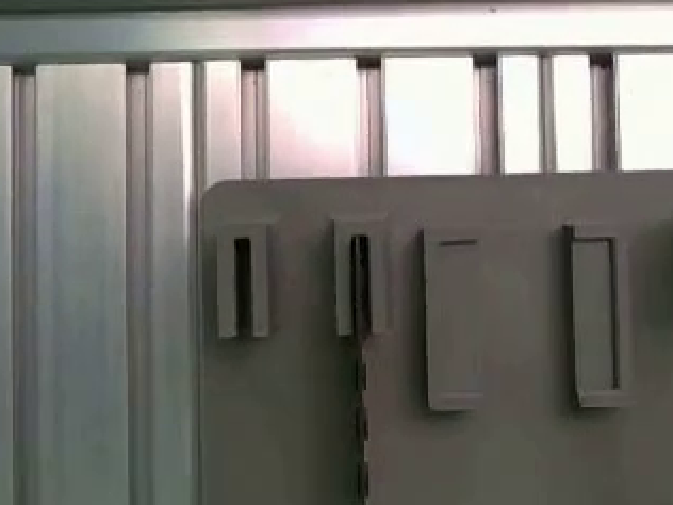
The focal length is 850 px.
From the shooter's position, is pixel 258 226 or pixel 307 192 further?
pixel 307 192

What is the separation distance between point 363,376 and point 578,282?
2.96 inches

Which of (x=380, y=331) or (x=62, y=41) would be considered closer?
(x=380, y=331)

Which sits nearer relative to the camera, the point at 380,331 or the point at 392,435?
the point at 380,331

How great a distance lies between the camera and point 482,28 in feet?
0.937

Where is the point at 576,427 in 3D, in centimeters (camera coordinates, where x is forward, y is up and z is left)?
(28.1, -5.7, -7.9)

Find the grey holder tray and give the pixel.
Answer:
(650, 501)

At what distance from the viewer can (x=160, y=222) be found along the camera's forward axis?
0.937 ft

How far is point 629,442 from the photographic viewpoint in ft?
0.921

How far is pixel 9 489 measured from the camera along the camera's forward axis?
0.287m

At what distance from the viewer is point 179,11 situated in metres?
0.287

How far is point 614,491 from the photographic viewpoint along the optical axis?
0.922 ft

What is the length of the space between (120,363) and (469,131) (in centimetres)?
14.2

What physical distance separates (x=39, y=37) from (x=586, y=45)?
0.188 meters

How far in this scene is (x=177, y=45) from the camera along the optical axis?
285mm

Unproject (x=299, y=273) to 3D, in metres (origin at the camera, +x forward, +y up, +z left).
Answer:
(0.280, -0.007, 0.012)

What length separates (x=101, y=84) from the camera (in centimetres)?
28.5

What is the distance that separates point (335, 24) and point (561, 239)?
0.345ft
